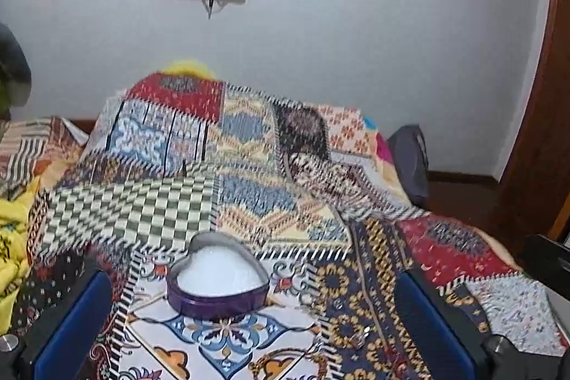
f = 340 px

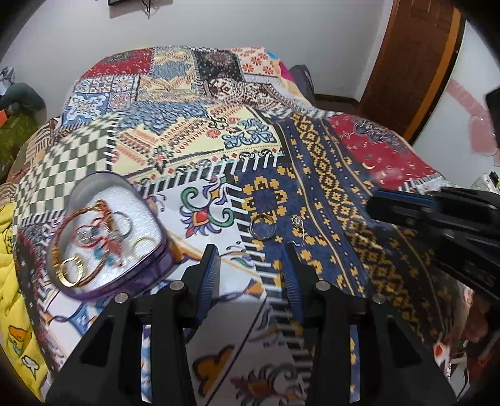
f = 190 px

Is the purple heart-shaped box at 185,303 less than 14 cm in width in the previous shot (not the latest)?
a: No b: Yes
b
